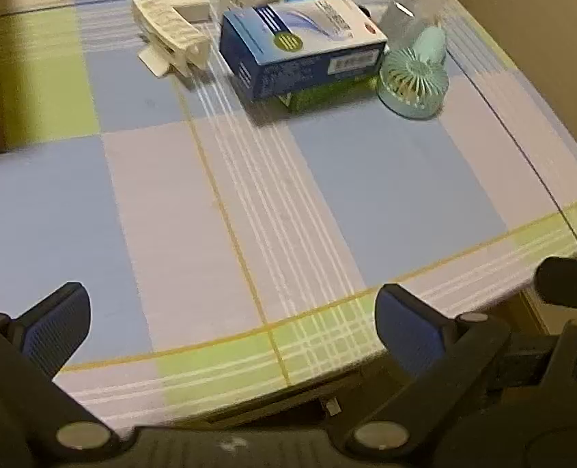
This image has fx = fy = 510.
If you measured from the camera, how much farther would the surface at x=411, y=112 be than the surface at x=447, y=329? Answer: 320 millimetres.
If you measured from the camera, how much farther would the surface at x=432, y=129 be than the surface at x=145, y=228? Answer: 110 millimetres.
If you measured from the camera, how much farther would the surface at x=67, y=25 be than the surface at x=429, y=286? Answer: 65 millimetres.
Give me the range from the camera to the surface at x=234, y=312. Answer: 305 millimetres.
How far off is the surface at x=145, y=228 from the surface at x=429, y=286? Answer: 196 millimetres.
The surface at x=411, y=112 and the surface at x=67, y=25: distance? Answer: 323 millimetres.
